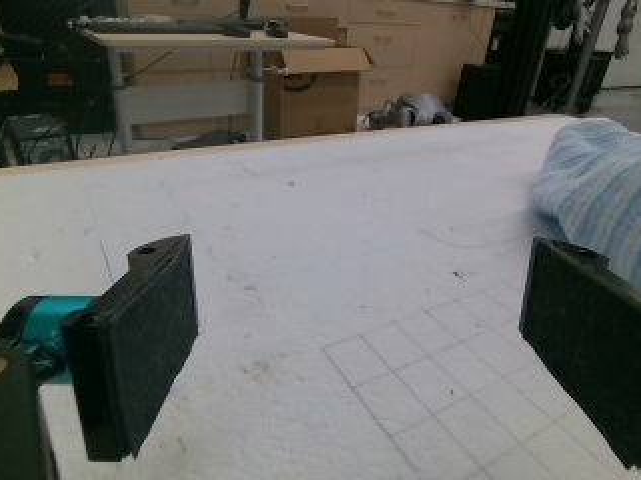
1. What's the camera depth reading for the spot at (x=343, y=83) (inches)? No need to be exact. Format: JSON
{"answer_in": 99}
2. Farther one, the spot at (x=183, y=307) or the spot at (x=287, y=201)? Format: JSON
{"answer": "spot at (x=287, y=201)"}
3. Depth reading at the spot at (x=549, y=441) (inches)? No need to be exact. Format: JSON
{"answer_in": 6}
